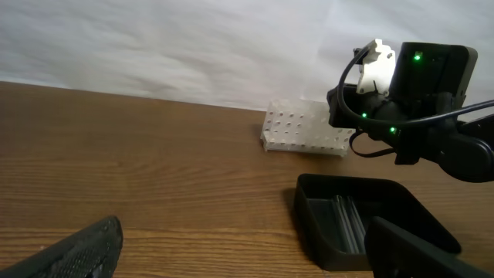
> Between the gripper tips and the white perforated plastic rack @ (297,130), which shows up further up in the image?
The white perforated plastic rack @ (297,130)
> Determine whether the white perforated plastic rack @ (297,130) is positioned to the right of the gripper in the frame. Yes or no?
Yes
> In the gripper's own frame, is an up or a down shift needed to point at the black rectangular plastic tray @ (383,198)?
Down
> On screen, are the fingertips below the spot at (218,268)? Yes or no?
No
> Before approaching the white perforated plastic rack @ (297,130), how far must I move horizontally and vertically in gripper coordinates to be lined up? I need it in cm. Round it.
Right: 9 cm, then down: 13 cm
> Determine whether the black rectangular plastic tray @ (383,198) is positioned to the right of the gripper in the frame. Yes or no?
Yes
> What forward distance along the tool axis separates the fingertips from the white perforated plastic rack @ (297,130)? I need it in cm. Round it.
39 cm
